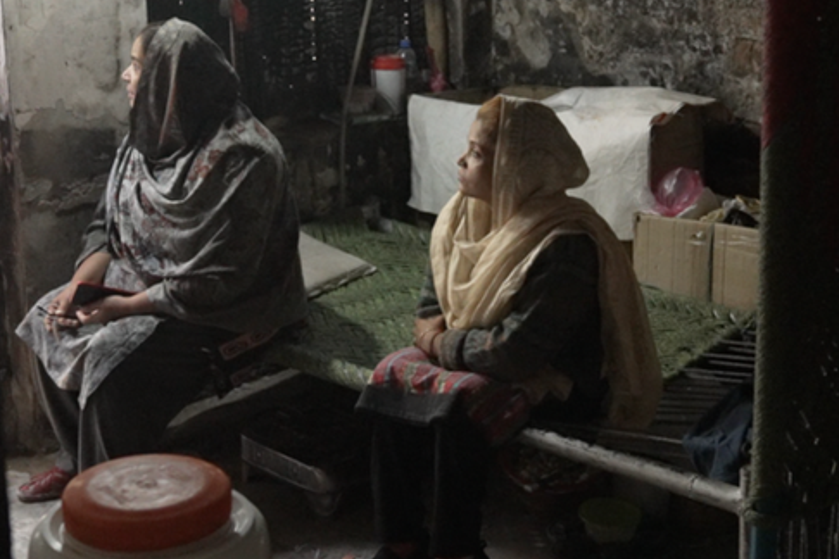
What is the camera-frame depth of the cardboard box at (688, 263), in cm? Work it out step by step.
Edge pixels: (630, 248), (761, 273)
Physical span across the line of sight ≈ 39.7 cm
Span in the image = √((761 - 630)² + (273 - 248)²) = 133 px
Focal length ≈ 1400 px
Distance from the camera = focal length · physical span / span in the image = 1400 · 39.7 / 133 = 417.9 cm
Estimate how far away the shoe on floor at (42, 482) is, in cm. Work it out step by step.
Edge pixels: (18, 499), (75, 473)
Physical span across the line of sight ≈ 17.8 cm
Span in the image = √((75 - 18)² + (499 - 473)²) = 63 px
Distance from the camera = focal length · physical span / span in the image = 1400 · 17.8 / 63 = 395.6 cm
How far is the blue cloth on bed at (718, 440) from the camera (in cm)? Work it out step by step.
Edge pixels: (742, 383), (731, 485)
Physical span across the line of sight ≈ 22.2 cm
Span in the image = √((742 - 731)² + (485 - 383)²) = 103 px
Distance from the camera = focal length · physical span / span in the image = 1400 · 22.2 / 103 = 301.7 cm
